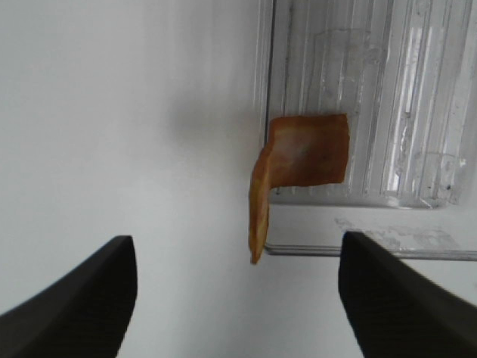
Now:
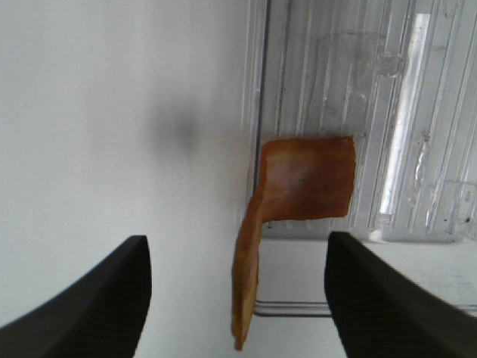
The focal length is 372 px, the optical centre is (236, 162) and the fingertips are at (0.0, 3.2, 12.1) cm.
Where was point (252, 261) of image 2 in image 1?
[264, 196]
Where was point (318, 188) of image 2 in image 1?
[318, 158]
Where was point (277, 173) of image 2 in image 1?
[283, 145]
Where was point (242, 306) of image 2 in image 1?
[256, 227]
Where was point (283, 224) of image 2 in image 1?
[290, 190]
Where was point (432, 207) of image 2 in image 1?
[416, 175]
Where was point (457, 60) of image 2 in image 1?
[430, 50]
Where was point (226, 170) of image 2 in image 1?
[240, 144]
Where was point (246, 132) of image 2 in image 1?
[257, 112]
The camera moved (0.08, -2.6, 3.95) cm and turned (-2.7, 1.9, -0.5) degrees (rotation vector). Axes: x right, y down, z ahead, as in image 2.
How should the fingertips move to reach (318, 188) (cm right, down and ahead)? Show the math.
Same point in image 1: (318, 158)
Lens distortion: small
Corrected for the turn = (318, 158) rotated by (2.7, -1.9, 0.5) degrees = (305, 141)
Parallax in y = 141 - 188 = -47 px
Pixels from centre = 141 - 162 = -21 px
Depth = (focal length × move down - pixels from centre × move ahead) / parallax = (372 × (-2.6) - (-21) × 3.95) / (-47) = (-967.2 - (-82.95)) / (-47) = -884.25 / (-47) = 18.8 cm
Right of the camera = (x - centre x) × depth / focal length = (318 - 236) × 18.8 / 372 = 4.1 cm
Down from the camera = (y - centre y) × depth / focal length = (188 - 162) × 18.8 / 372 = 1.3 cm
Offset = (right, down, depth) - fingertips = (4.1, 1.3, 18.8) - (0.0, 3.2, 12.1) = (4.1, -1.9, 6.7) cm
Would the fingertips close on that exact spot? no
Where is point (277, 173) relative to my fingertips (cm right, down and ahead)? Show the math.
Same point in image 1: (283, 145)
Lens distortion: small
Corrected for the turn = (283, 145) rotated by (2.7, -1.9, 0.5) degrees = (271, 128)
Parallax in y = 128 - 173 = -45 px
Pixels from centre = 128 - 162 = -34 px
Depth = (focal length × move down - pixels from centre × move ahead) / parallax = (372 × (-2.6) - (-34) × 3.95) / (-45) = (-967.2 - (-134.3)) / (-45) = -832.9 / (-45) = 18.5 cm
Right of the camera = (x - centre x) × depth / focal length = (277 - 236) × 18.5 / 372 = 2.0 cm
Down from the camera = (y - centre y) × depth / focal length = (173 - 162) × 18.5 / 372 = 0.5 cm
Offset = (right, down, depth) - fingertips = (2.0, 0.5, 18.5) - (0.0, 3.2, 12.1) = (2.0, -2.7, 6.4) cm
Would the fingertips close on that exact spot? no
